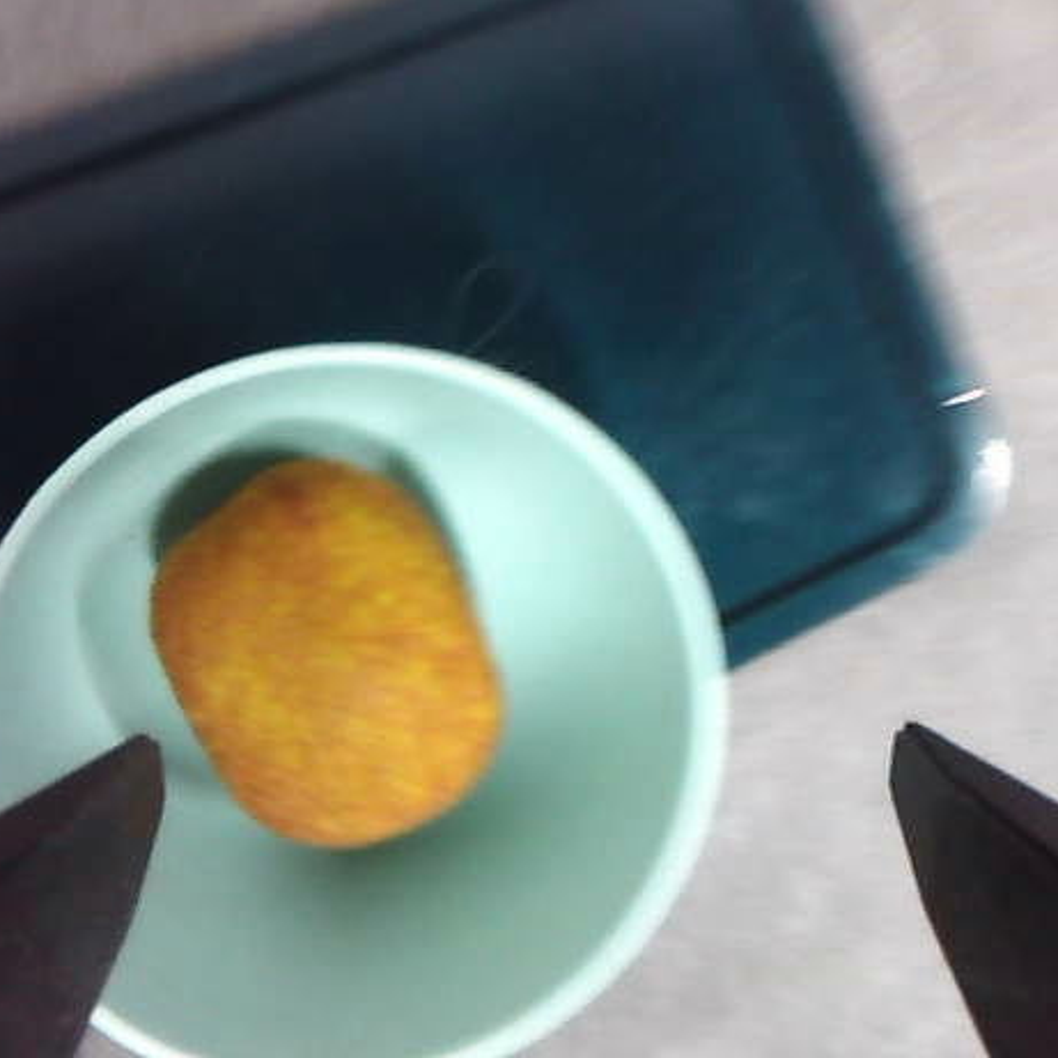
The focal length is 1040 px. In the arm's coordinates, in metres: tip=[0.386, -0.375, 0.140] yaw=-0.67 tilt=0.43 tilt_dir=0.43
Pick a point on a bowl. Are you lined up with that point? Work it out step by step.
Bowl: at (455, 937)
Spot straight below the gripper: (461, 680)
Offset right in the image ≈ -0.001 m
Offset up in the image ≈ -0.048 m
Image right, in the arm's axes = (cos(yaw), sin(yaw)) = (cos(-0.67), sin(-0.67)) = (0.784, -0.621)
Image up, in the arm's axes = (-sin(yaw), cos(yaw)) = (0.621, 0.784)
Move = offset right × image right + offset up × image up = -0.001 × (0.784, -0.621) + (-0.048) × (0.621, 0.784) = (-0.031, -0.037) m
New position = tip + move = (0.386, -0.375) + (-0.031, -0.037) = (0.355, -0.412) m
Length of the move = √((-0.031)² + (-0.037)²) = 0.048 m
Lined up (within 0.02 m)? 0.048 ≥ 0.02, so no
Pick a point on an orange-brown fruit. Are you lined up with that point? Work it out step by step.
Orange-brown fruit: at (317, 639)
Spot straight below the gripper: (461, 680)
Offset right in the image ≈ -0.025 m
Offset up in the image ≈ 0.009 m
Image right, in the arm's axes = (cos(yaw), sin(yaw)) = (cos(-0.67), sin(-0.67)) = (0.784, -0.621)
Image up, in the arm's axes = (-sin(yaw), cos(yaw)) = (0.621, 0.784)
Move = offset right × image right + offset up × image up = -0.025 × (0.784, -0.621) + 0.009 × (0.621, 0.784) = (-0.014, 0.023) m
New position = tip + move = (0.386, -0.375) + (-0.014, 0.023) = (0.372, -0.352) m
Length of the move = √((-0.014)² + 0.023²) = 0.027 m
Lined up (within 0.02 m)? 0.027 ≥ 0.02, so no
